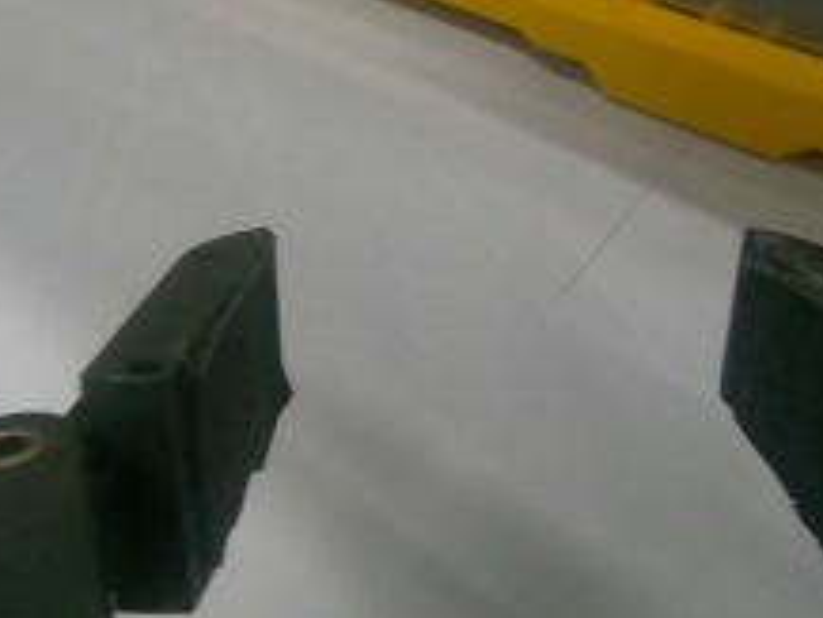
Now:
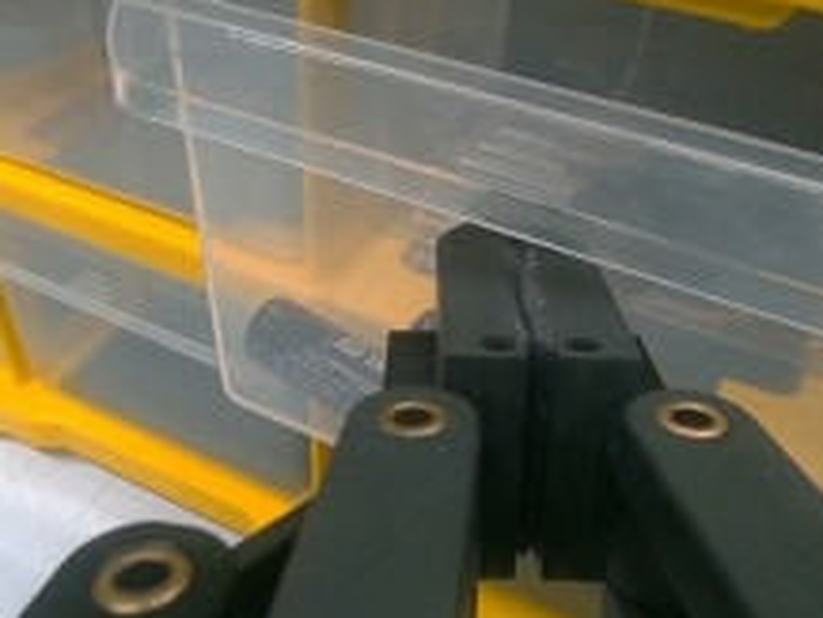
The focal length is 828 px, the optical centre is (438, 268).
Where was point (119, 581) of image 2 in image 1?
on the gripper
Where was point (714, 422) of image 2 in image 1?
on the gripper
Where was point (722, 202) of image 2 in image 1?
out of view
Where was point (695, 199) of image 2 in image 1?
out of view
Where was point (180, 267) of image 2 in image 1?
out of view
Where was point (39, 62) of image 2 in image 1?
out of view
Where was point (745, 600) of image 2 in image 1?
on the gripper
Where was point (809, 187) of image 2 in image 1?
out of view
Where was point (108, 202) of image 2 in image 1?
out of view
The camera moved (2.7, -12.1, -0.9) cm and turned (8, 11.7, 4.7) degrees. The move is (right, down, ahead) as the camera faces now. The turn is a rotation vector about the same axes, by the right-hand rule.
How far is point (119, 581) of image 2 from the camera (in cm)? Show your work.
Match in image 1: it moves with the camera, so can't triangulate
Estimated depth ≈ 5.9 cm
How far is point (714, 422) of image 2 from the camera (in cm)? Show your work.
Match in image 1: it moves with the camera, so can't triangulate
Estimated depth ≈ 7.5 cm
